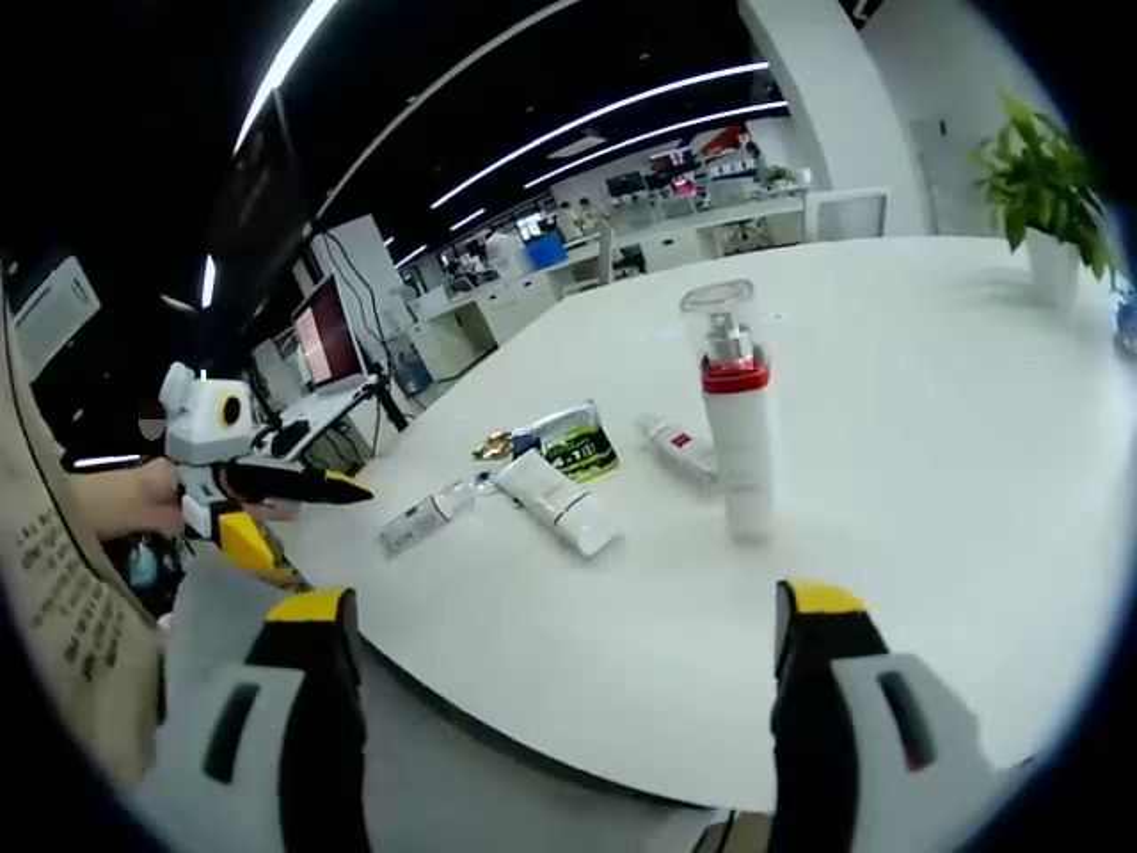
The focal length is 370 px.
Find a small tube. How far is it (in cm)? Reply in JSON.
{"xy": [558, 502], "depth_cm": 30.8}
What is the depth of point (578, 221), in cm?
506.2
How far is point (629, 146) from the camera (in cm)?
463.5
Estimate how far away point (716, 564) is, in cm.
22.7
